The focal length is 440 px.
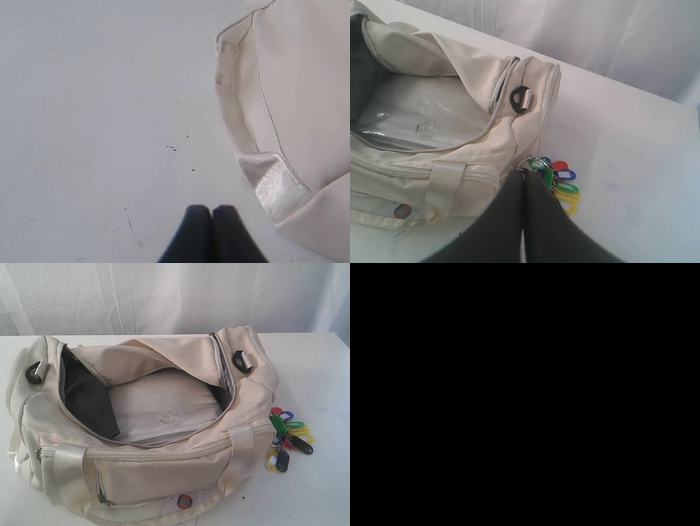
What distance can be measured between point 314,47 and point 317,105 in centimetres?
4.6

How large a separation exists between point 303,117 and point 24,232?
18.3 cm

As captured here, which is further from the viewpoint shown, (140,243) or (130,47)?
(130,47)

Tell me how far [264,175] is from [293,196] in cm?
2.5

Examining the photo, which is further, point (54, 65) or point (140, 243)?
point (54, 65)

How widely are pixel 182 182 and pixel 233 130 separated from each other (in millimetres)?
50

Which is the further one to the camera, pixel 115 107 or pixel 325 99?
pixel 115 107

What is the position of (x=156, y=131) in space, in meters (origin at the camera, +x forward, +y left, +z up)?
(0.340, 0.014, 0.000)

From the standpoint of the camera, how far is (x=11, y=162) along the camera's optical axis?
328mm

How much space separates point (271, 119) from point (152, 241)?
10.5 centimetres

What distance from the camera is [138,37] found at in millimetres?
442

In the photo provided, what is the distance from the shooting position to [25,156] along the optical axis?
0.33 metres

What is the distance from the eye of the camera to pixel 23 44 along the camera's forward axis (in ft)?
1.46

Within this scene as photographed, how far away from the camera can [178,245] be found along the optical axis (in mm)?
95

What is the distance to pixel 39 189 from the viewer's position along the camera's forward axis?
1.009ft

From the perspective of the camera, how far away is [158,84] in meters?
0.38

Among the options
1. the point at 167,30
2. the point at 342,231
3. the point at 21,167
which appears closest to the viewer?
the point at 342,231

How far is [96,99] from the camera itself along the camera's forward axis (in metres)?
0.38

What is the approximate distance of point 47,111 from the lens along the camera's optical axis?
36.7cm

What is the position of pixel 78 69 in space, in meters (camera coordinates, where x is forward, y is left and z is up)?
(0.408, 0.087, 0.056)

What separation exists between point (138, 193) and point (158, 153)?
37 mm

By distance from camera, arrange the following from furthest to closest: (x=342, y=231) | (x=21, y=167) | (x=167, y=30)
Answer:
(x=167, y=30), (x=21, y=167), (x=342, y=231)

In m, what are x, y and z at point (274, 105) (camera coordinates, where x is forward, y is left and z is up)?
(0.284, -0.064, 0.017)
